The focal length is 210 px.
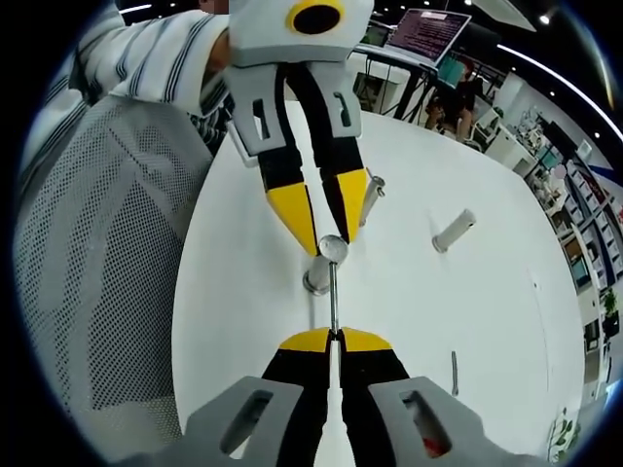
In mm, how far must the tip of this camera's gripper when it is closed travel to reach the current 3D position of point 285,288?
65

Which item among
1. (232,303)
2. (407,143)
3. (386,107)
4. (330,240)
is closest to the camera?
(330,240)

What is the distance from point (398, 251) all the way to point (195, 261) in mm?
212

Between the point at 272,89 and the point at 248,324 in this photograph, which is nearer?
the point at 272,89

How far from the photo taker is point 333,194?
12.6 cm

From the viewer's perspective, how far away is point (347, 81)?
10.8cm

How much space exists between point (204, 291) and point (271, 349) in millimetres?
77

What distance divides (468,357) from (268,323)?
21.9cm

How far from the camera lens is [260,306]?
161 mm

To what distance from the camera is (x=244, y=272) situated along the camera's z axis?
0.572 feet

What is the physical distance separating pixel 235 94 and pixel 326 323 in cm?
17.8

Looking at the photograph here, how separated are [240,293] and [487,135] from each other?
3.750 meters

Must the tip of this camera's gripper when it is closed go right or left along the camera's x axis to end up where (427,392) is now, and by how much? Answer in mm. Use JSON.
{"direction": "right", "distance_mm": 29}

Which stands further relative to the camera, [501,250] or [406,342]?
[501,250]

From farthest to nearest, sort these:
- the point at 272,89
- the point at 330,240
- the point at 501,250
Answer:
1. the point at 501,250
2. the point at 330,240
3. the point at 272,89

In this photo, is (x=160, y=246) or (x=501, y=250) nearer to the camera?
(x=160, y=246)

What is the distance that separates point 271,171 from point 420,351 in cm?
19.7

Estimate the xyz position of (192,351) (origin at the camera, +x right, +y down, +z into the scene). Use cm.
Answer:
(-10.9, 9.3, 12.5)

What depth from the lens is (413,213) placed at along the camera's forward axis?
26.0cm

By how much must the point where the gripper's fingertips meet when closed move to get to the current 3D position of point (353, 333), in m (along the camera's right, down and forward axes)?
(0.012, -0.011, -0.024)

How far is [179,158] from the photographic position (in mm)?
198

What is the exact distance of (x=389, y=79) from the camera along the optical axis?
4.637 ft

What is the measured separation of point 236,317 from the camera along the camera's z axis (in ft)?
0.496

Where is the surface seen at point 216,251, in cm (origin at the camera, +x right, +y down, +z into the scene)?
(-10.3, 1.3, 17.9)

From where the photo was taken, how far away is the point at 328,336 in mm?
99

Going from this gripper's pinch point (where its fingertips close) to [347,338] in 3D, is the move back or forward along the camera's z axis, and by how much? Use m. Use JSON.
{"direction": "back", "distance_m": 0.028}

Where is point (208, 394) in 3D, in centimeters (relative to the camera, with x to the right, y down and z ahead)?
(-9.2, 12.4, 10.9)
